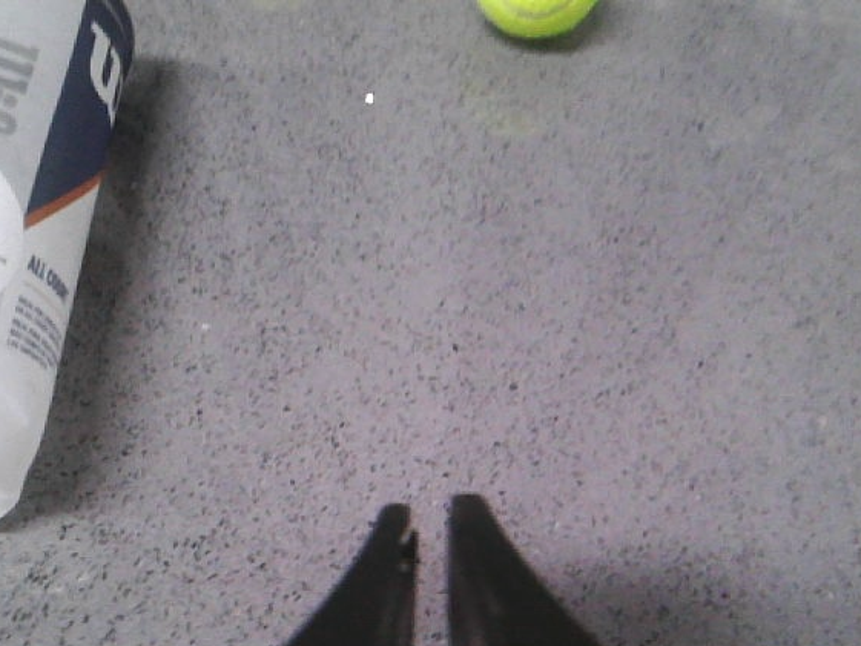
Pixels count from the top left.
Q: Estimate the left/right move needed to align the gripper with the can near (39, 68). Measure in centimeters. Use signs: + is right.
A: -14
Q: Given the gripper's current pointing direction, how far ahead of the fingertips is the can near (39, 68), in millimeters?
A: 185
